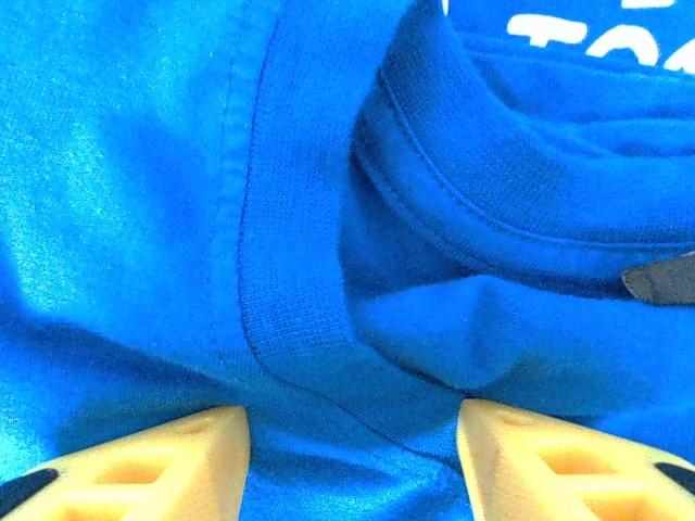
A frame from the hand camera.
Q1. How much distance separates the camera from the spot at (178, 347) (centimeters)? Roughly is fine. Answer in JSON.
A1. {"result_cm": 7}

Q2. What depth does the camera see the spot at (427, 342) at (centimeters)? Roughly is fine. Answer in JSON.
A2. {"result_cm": 8}

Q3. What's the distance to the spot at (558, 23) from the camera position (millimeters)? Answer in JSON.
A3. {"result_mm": 93}

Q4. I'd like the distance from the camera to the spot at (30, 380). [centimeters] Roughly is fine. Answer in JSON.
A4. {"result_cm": 8}

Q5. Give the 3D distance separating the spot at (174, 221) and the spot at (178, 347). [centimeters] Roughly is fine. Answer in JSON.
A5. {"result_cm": 2}

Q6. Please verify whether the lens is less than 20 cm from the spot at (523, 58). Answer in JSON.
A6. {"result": true}

